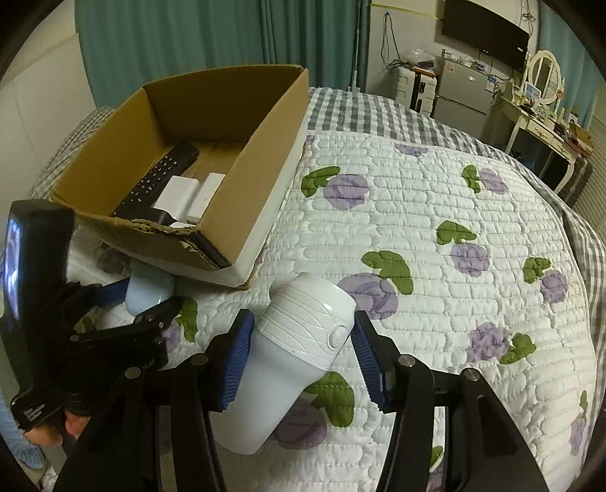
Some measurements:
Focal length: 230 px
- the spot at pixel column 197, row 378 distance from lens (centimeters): 6.2
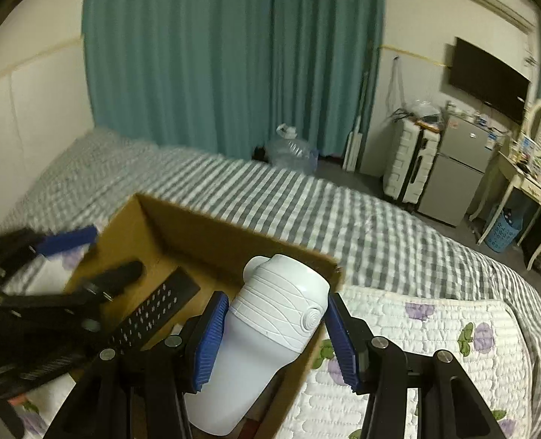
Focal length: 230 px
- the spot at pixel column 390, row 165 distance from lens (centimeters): 147.1
